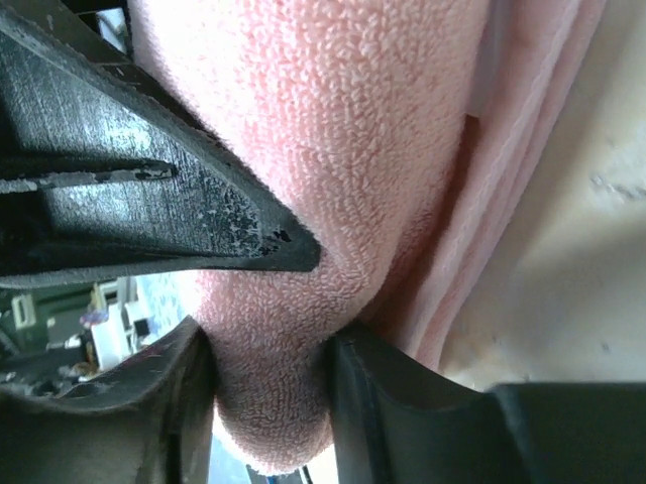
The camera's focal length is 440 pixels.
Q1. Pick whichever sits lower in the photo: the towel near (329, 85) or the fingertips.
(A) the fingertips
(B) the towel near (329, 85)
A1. A

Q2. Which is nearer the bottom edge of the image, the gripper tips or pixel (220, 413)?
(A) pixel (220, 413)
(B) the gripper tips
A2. A

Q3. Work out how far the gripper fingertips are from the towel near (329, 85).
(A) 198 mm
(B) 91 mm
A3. B

